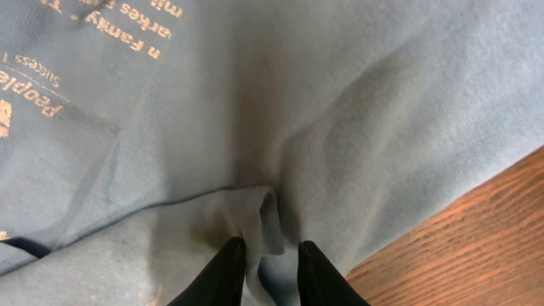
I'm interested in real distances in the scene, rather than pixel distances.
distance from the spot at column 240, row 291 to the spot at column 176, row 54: 8.2cm
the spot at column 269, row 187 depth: 10.7cm
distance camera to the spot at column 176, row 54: 9.5cm
